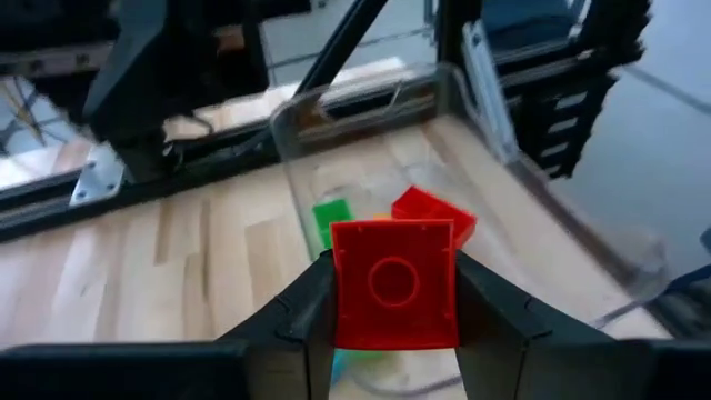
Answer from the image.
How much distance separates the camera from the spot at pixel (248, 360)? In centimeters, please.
The depth is 3.7 cm.
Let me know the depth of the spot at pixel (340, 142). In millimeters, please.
That's 425 mm.
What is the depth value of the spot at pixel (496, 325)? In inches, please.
It's about 2.8 in away.
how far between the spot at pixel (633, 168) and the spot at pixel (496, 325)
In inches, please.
My estimate is 69.6 in.
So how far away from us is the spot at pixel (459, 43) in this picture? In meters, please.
0.384 m or so.
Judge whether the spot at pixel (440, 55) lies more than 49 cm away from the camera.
no
